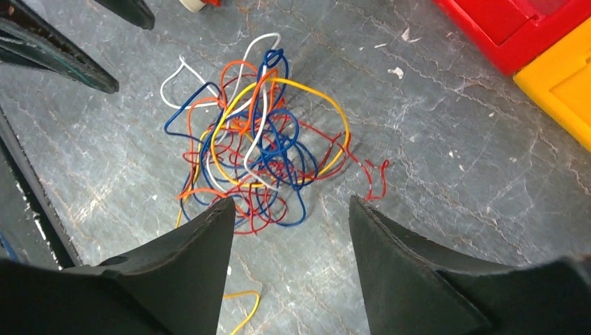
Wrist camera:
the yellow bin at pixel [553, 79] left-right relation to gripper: right
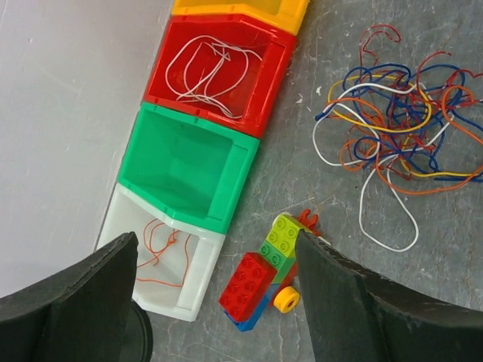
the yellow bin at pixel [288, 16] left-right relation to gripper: right
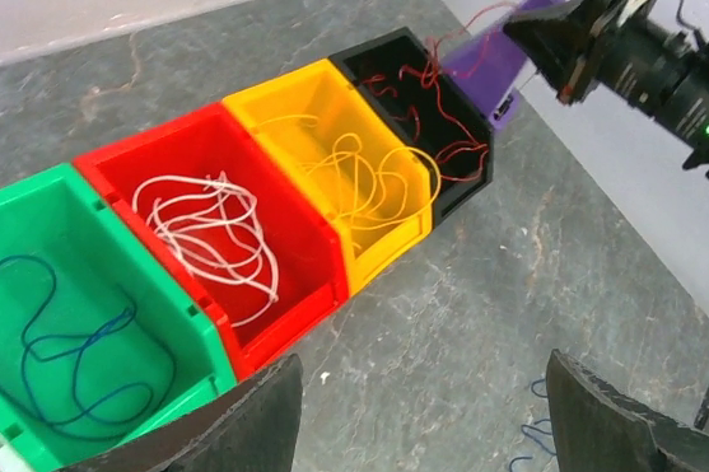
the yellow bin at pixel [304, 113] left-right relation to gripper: left
